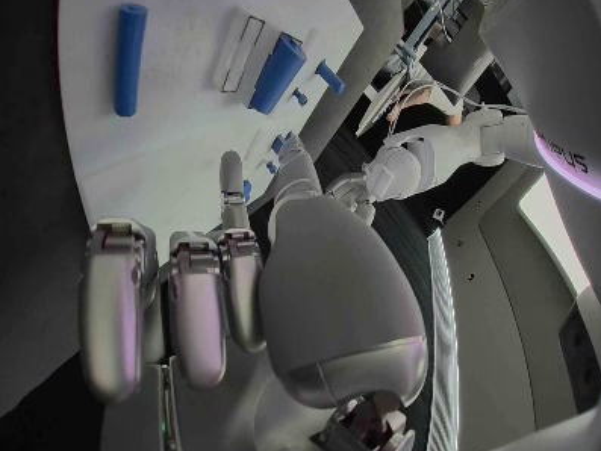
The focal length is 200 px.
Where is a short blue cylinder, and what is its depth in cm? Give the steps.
Location: (286, 59)
Endpoints: (264, 68), (289, 82)
Span in pixels = sqrt((289 - 264)^2 + (82 - 68)^2) = 29 px
True span ≈ 2.4 cm
Distance from the camera = focal length * true span / span in pixels = 200 * 2.4 / 29 = 16.6 cm
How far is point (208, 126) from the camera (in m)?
0.190
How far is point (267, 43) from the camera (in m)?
0.145
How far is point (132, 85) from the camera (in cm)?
8.7
